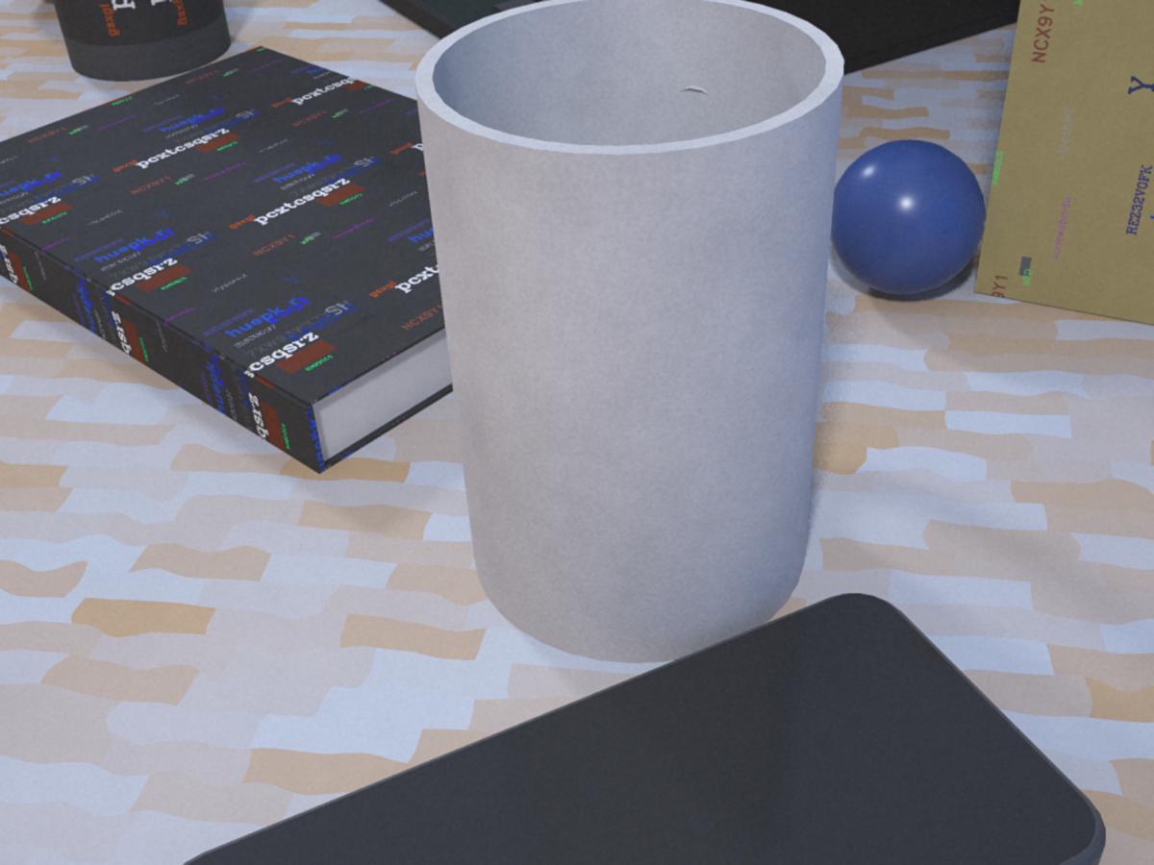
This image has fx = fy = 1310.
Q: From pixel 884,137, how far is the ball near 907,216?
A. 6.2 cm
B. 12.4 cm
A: B
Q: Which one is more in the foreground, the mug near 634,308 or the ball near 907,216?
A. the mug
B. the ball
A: A
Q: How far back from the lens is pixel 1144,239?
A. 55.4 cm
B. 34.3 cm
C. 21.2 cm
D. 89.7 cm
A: B
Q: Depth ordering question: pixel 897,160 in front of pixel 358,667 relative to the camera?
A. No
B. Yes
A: A
